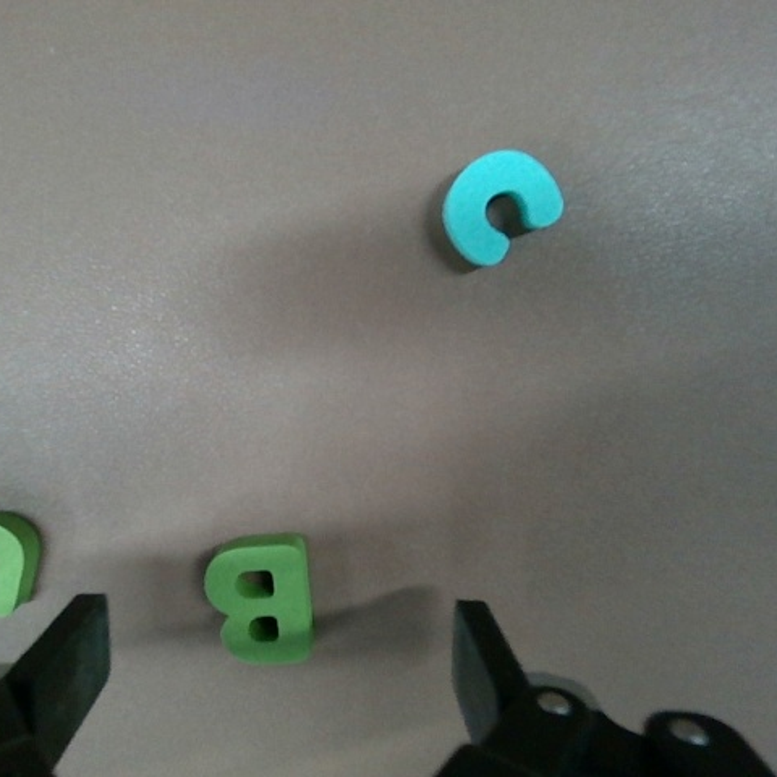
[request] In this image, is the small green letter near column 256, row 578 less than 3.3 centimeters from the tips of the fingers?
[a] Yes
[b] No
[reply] [a]
